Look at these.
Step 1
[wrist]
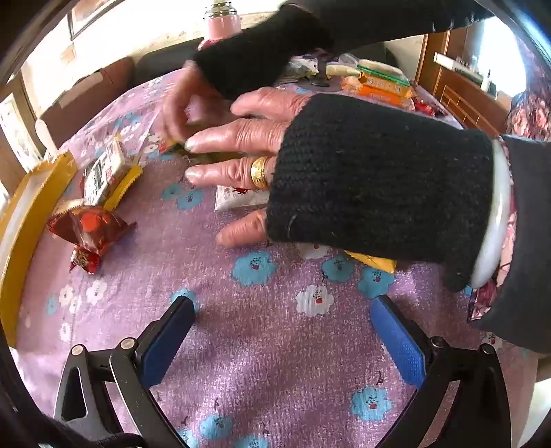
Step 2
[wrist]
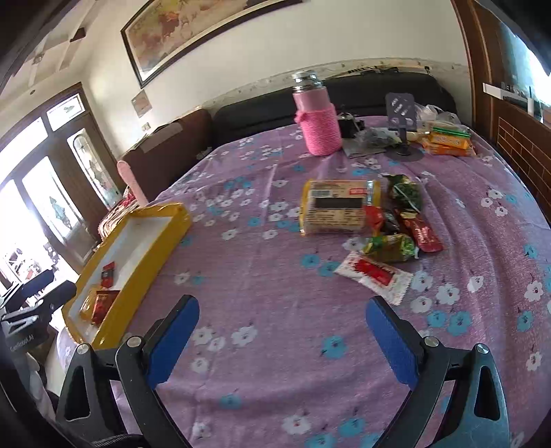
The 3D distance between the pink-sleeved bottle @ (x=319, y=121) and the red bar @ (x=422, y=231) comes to 11.4 inches.
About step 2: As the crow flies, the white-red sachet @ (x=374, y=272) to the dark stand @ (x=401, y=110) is 12.6 inches.
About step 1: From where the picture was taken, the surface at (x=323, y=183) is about 2.7 inches away.
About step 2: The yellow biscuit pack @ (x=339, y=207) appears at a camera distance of 9.6 inches.
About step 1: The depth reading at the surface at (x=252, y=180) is 4.3 inches.
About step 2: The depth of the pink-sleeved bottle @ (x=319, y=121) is 14.5 inches.
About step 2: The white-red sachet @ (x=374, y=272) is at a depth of 7.7 inches.
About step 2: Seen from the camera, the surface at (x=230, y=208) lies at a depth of 14.6 inches.
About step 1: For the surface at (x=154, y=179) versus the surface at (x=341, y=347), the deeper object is the surface at (x=154, y=179).
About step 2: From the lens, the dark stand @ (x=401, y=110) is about 11.7 inches away.
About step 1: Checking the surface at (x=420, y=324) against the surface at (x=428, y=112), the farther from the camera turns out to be the surface at (x=428, y=112).
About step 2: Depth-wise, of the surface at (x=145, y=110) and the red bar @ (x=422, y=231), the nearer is the red bar @ (x=422, y=231).
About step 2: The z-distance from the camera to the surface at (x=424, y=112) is 31.4 inches.
